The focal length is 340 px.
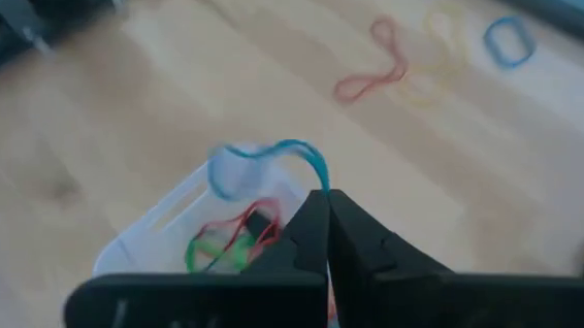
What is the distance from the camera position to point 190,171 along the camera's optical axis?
317mm

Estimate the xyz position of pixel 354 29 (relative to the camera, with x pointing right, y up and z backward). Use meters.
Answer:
(0.073, 0.157, -0.386)

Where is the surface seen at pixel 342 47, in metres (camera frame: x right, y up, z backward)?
(0.056, 0.131, -0.375)

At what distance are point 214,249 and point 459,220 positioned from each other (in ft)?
0.697

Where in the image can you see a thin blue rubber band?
(316, 160)

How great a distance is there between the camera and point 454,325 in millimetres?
37

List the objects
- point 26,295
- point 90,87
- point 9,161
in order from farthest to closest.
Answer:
point 90,87 > point 9,161 > point 26,295

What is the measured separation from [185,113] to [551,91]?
37.7 centimetres

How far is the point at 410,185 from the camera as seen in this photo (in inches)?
11.98

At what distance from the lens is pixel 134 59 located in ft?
1.234

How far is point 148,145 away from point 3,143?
152 mm

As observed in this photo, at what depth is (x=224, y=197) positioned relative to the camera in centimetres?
30.5

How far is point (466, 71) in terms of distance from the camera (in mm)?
354

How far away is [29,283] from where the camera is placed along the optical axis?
280 mm

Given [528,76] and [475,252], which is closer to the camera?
[475,252]

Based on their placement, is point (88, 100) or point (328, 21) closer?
point (88, 100)

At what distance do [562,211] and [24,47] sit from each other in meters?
0.580

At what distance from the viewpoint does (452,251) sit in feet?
0.916
